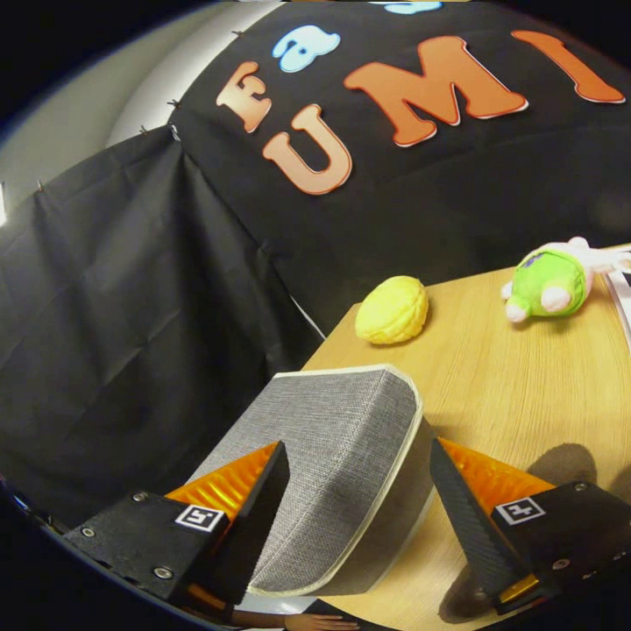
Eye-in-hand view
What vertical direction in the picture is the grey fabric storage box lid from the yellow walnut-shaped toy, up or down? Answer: down
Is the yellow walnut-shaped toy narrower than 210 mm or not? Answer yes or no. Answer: Yes.
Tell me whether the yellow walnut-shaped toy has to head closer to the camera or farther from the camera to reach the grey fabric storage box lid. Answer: closer
